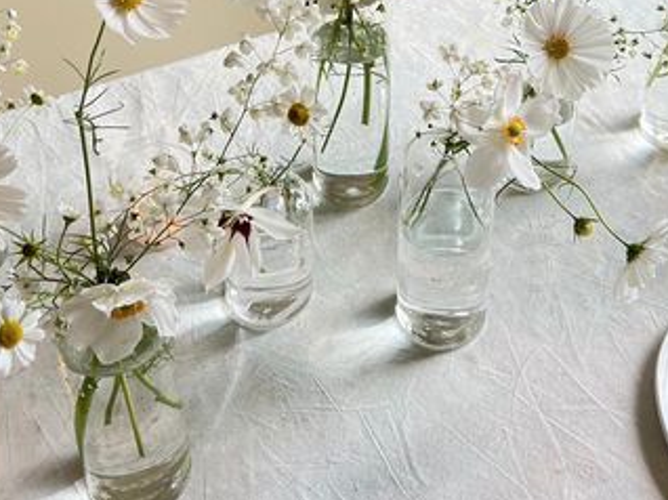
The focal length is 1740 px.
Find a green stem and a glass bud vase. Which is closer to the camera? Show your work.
Green stem: at (85, 141), depth ~ 89.7 cm
Glass bud vase: at (442, 246), depth ~ 108.0 cm
Depths: 89.7 < 108.0
Answer: green stem
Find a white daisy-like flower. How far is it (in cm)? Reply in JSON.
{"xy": [118, 316], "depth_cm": 85.6}
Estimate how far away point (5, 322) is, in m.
0.87
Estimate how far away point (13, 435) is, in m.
1.01
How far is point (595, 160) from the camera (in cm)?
126.2
